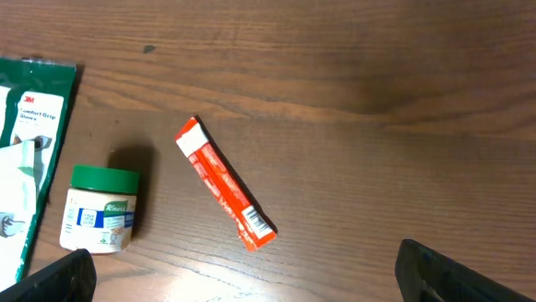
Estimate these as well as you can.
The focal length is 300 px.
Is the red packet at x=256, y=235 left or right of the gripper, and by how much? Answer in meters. 0.017 m to the right.
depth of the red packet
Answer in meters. It's roughly 0.301 m from the lens.
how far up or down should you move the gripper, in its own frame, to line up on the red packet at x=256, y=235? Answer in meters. Go 0.121 m down.
